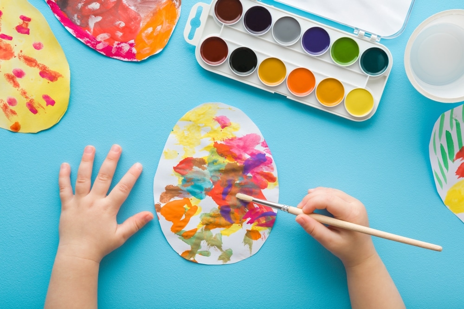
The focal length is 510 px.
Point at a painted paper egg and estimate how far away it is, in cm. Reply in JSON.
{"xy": [213, 186], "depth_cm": 46.6}
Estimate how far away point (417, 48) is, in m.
0.457
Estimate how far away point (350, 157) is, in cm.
47.1
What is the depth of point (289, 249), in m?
0.470
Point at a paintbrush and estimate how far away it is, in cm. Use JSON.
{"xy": [341, 223], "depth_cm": 42.6}
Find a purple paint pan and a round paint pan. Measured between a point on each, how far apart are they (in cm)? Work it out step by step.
Purple paint pan: at (315, 41), depth ≈ 46.0 cm
Round paint pan: at (359, 102), depth ≈ 45.9 cm
Offset in the image plane ≈ 6.7 cm
Depth offset = 46.0 - 45.9 = 0.1 cm
Distance = √(offset in the image plane² + depth offset²) = √(6.7² + 0.1²) = 6.7 cm
